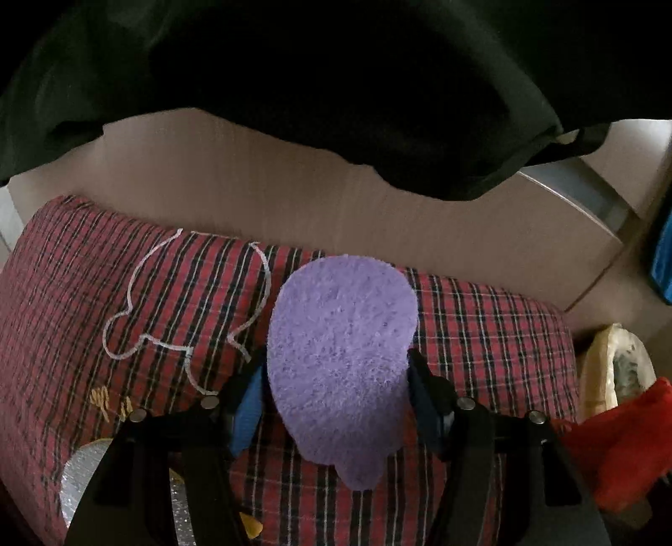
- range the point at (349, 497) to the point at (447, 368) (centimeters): 9
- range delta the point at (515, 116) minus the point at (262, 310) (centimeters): -11
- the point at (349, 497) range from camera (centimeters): 8
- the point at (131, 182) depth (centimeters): 14
